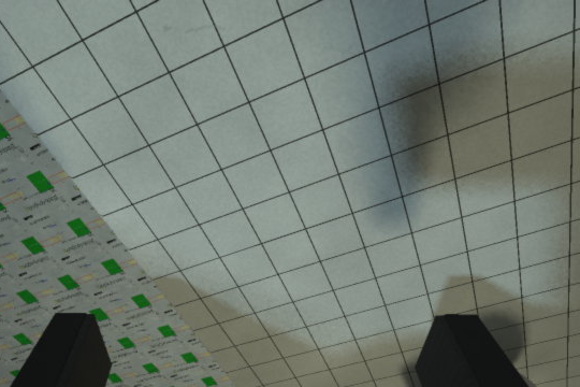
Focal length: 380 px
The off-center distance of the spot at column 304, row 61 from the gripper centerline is 0.8 cm to the right.
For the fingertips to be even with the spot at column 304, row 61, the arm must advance 2.6 cm.
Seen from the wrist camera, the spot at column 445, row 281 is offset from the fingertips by 6.0 cm to the right.
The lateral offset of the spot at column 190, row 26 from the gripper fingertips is 1.7 cm to the left.
